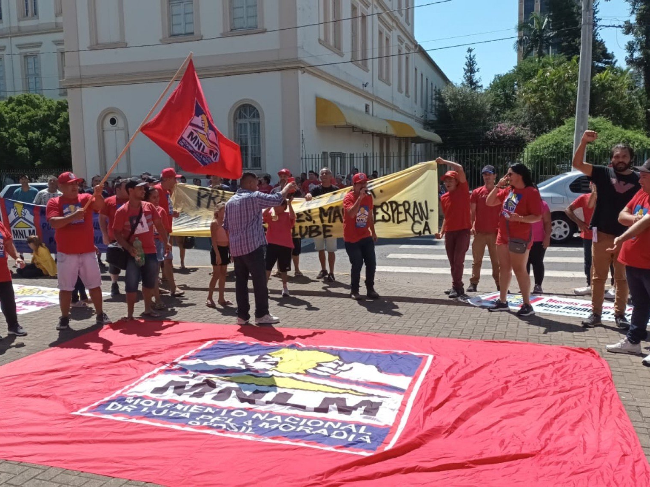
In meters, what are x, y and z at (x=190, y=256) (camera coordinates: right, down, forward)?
(-3.10, 0.29, 14.57)

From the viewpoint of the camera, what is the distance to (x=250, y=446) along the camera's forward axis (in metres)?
4.14

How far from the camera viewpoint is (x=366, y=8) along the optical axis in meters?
29.9

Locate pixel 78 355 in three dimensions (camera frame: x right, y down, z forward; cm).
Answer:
(-244, 111, 623)

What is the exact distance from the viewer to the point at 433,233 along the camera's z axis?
31.9ft

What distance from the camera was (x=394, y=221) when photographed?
1004 cm

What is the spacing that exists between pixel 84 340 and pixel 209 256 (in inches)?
292

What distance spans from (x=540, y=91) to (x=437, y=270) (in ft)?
82.4

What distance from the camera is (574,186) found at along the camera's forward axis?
15.6 metres

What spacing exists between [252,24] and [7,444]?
20.3 meters

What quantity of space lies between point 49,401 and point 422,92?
45610 mm

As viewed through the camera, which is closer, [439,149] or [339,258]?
[339,258]

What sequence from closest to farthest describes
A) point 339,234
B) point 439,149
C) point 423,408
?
point 423,408 → point 339,234 → point 439,149

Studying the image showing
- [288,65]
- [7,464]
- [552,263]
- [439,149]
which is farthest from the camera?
[439,149]

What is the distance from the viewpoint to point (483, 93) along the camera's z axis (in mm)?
47917

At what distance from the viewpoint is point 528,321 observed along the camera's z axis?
24.9 feet

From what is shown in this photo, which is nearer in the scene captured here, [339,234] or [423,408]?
[423,408]

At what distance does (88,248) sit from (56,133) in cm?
2767

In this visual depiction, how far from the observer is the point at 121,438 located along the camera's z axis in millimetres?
4267

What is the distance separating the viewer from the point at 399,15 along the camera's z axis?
3777 centimetres

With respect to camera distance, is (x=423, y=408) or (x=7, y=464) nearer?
(x=7, y=464)

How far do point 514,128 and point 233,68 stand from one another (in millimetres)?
20711

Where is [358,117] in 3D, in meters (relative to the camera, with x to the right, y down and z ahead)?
(1.34, -5.09, 25.92)
